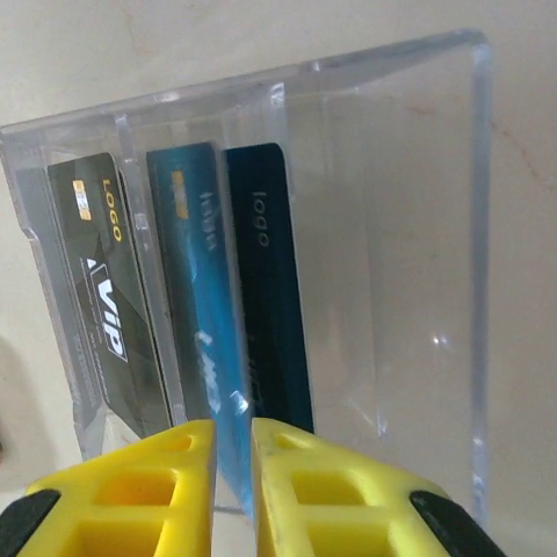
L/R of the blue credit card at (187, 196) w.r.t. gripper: left
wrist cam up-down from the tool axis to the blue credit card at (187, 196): up by 4 centimeters
